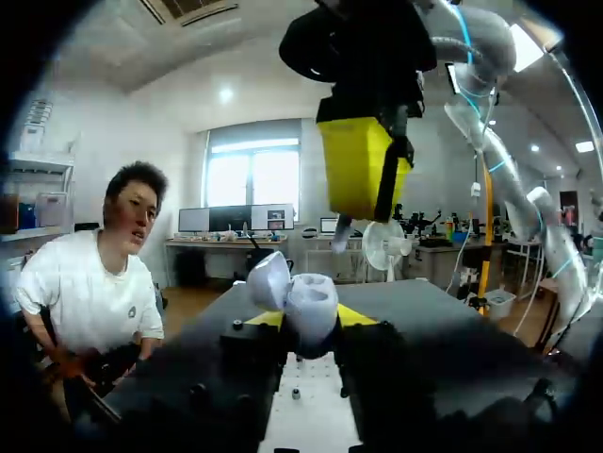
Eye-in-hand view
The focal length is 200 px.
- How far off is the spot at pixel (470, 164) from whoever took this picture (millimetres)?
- About 2426 millimetres.
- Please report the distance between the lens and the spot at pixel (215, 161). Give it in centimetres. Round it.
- About 296 centimetres.
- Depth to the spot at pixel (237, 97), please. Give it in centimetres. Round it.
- About 205 centimetres.
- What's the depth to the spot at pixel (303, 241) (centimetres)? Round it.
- About 261 centimetres.
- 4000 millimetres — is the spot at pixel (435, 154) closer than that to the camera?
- Yes.
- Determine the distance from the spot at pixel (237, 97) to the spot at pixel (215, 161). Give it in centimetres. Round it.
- About 127 centimetres.
